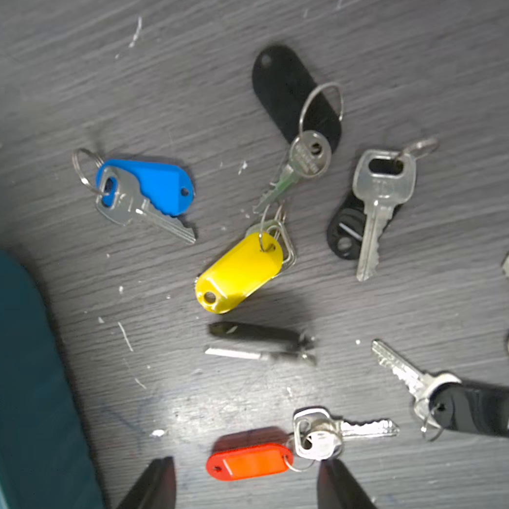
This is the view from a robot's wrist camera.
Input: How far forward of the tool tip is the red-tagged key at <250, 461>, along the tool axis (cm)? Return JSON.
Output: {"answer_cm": 5.7}
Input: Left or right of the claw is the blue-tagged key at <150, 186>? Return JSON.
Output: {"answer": "left"}
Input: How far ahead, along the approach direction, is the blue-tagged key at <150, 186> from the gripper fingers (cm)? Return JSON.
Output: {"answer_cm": 9.9}
